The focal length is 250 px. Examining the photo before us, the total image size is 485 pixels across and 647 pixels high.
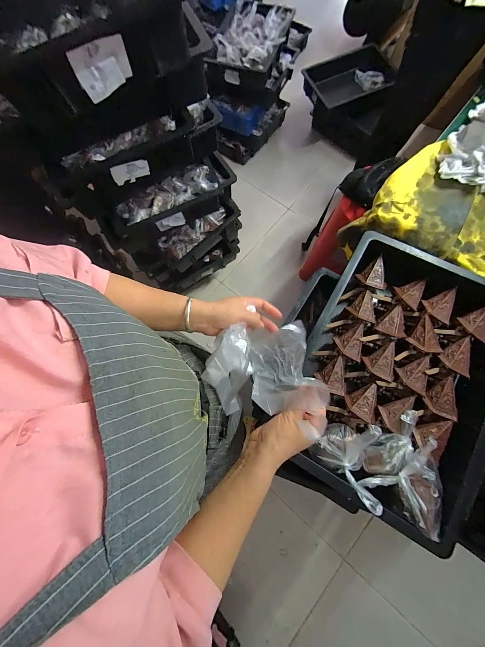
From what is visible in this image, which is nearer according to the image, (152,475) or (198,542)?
(152,475)

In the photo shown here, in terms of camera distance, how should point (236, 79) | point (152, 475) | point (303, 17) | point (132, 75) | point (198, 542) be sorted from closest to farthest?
1. point (152, 475)
2. point (198, 542)
3. point (132, 75)
4. point (236, 79)
5. point (303, 17)

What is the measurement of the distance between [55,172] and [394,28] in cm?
188.7

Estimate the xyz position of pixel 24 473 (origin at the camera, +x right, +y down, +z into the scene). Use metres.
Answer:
(-0.131, 0.090, 0.152)

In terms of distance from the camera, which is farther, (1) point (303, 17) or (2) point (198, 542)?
(1) point (303, 17)

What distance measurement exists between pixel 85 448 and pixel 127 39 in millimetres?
536

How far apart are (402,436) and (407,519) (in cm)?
11.6

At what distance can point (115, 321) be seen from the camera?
0.228 m

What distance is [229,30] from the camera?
119.0 centimetres

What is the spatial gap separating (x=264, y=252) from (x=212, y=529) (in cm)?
133.3

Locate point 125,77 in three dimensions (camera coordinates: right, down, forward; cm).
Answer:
(-18.4, -38.7, 40.0)

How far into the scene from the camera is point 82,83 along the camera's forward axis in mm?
383

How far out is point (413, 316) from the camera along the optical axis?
1.709ft

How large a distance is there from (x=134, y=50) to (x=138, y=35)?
0.061 ft

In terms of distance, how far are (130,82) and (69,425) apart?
20.16 inches

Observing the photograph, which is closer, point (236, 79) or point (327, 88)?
point (236, 79)

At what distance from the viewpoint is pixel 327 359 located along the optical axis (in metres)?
0.523

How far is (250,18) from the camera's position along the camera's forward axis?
120.8cm

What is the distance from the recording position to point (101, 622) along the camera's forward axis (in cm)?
13.8

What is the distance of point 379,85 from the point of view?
4.254ft

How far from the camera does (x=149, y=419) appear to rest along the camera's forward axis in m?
0.207

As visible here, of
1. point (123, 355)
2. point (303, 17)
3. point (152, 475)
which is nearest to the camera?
point (152, 475)

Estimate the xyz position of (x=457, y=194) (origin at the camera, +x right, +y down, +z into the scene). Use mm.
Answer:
(490, -294, 578)
